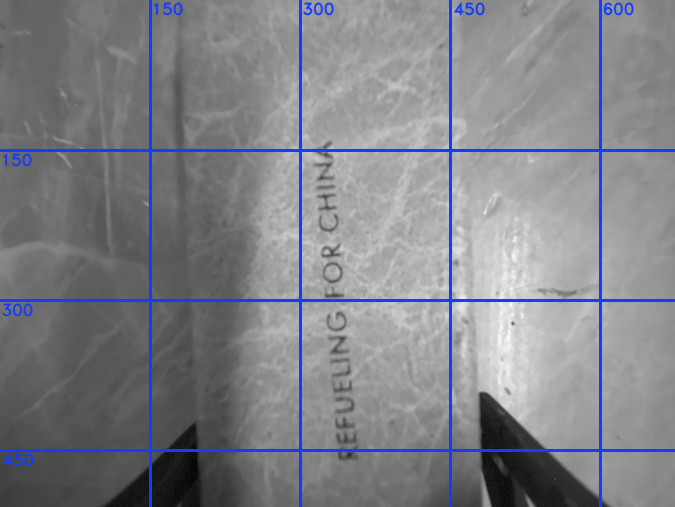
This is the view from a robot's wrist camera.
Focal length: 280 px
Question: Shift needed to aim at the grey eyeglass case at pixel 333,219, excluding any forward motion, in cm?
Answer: left: 0.6, up: 6.5

